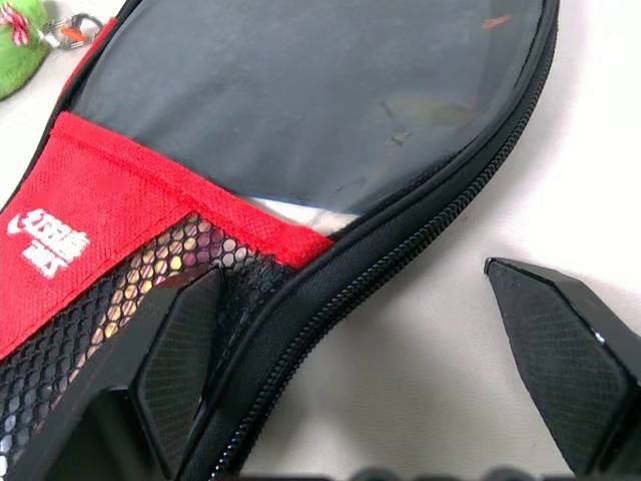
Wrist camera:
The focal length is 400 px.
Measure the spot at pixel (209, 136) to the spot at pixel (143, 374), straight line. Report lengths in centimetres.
8.8 centimeters
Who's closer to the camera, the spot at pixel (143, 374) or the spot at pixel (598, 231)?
The spot at pixel (143, 374)
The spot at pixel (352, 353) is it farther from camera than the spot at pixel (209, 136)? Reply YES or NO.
NO
